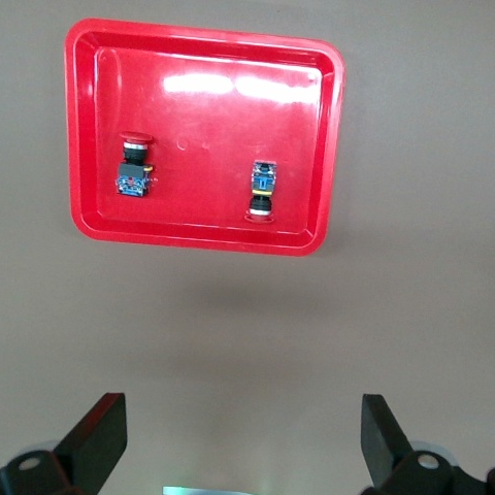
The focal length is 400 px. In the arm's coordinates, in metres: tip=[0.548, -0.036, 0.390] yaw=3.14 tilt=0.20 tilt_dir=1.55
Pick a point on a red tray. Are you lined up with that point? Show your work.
Red tray: at (227, 100)
Spot straight below the gripper: (262, 219)
Error right in the image ≈ -0.041 m
Error up in the image ≈ 0.149 m
Image right, in the arm's axes = (cos(yaw), sin(yaw)) = (cos(3.14), sin(3.14)) = (-1.000, 0.002)
Image up, in the arm's axes = (-sin(yaw), cos(yaw)) = (-0.002, -1.000)
Move = error right × image right + error up × image up = -0.041 × (-1.000, 0.002) + 0.149 × (-0.002, -1.000) = (0.041, -0.149) m
Target = tip + move = (0.548, -0.036) + (0.041, -0.149) = (0.589, -0.185) m
Distance to move = √(0.041² + (-0.149)²) = 0.155 m
Lined up (within 0.02 m)? 0.155 ≥ 0.02, so no
